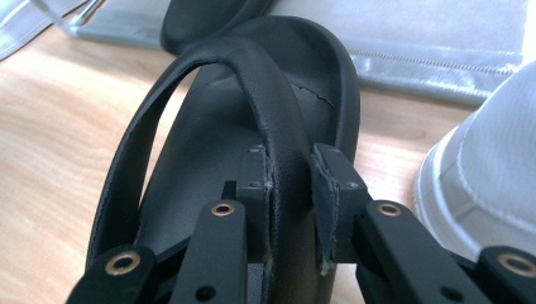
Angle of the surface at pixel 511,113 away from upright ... 16°
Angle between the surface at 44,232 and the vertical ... 90°
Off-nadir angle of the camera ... 29°
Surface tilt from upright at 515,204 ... 18°
